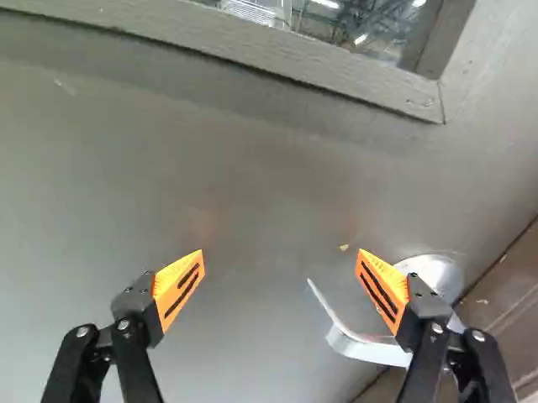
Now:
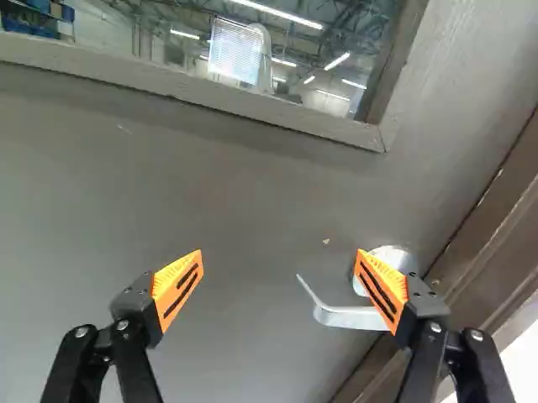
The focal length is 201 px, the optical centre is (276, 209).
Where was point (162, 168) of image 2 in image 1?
[126, 142]
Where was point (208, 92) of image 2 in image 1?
[179, 21]
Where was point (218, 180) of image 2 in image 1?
[203, 160]
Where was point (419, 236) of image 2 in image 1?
[469, 243]
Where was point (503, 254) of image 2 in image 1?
out of view
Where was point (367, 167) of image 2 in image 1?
[413, 147]
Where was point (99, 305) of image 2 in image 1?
[74, 306]
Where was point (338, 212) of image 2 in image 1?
[365, 209]
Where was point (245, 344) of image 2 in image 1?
[242, 356]
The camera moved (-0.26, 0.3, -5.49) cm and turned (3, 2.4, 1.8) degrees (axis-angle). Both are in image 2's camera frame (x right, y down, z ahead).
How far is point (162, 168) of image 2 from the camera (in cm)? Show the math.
Match in image 1: (126, 142)
Lens distortion: small
Without the rotation = (126, 142) rotated by (-3, -2.4, -1.8) degrees = (113, 156)
Disparity in x = 113 - 162 = -49 px
Pixels from centre = 113 - 276 = -163 px
Depth = (focal length * move right - pixels from centre * move ahead) / disparity = (201 * (-0.26) - (-163) * (-5.49)) / (-49) = (-52.26 - 894.87) / (-49) = -947.13 / (-49) = 19.3 cm
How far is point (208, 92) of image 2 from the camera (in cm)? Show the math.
Match in image 1: (179, 21)
Lens distortion: small
Without the rotation = (179, 21) rotated by (-3, -2.4, -1.8) degrees = (168, 39)
Disparity in y = 39 - 92 = -53 px
Pixels from centre = 39 - 209 = -170 px
Depth = (focal length * move down - pixels from centre * move ahead) / disparity = (201 * 0.3 - (-170) * (-5.49)) / (-53) = (60.3 - 933.3) / (-53) = -873 / (-53) = 16.5 cm
